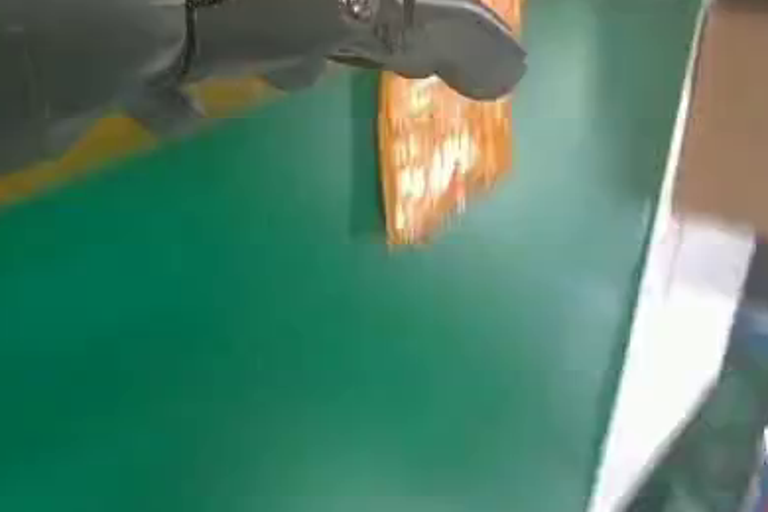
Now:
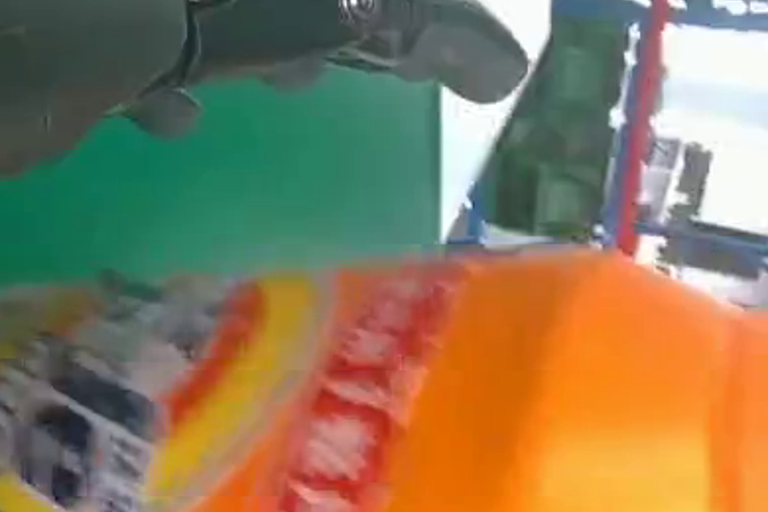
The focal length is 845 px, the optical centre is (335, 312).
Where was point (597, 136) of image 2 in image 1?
[741, 461]
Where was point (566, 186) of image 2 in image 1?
[699, 504]
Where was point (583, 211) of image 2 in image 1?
out of view
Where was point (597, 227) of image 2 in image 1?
out of view
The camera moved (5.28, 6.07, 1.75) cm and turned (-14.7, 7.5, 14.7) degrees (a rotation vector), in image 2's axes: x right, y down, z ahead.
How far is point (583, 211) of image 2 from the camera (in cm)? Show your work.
Match in image 1: out of view, so can't triangulate
Estimated depth ≈ 284.7 cm
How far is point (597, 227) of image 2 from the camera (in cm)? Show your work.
Match in image 1: out of view, so can't triangulate
Estimated depth ≈ 288.4 cm
